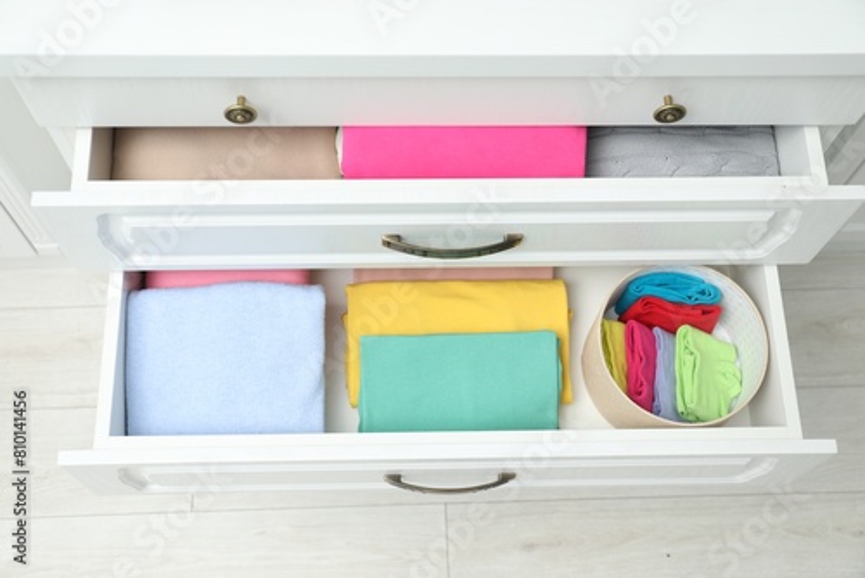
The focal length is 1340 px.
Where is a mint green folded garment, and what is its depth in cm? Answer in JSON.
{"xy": [459, 381], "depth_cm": 162.4}
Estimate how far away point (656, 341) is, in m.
1.670
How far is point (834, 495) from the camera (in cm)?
197.4
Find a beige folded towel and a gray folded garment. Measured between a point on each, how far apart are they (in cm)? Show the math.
Beige folded towel: pixel (225, 153), depth ≈ 154.8 cm
Gray folded garment: pixel (682, 151), depth ≈ 153.9 cm
Offset in the image plane ≈ 52.7 cm
Depth offset = 154.8 - 153.9 = 0.9 cm
Total distance = √(offset in the image plane² + depth offset²) = √(52.7² + 0.9²) = 52.7 cm
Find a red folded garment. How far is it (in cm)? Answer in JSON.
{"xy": [672, 315], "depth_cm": 166.6}
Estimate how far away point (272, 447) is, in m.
1.496
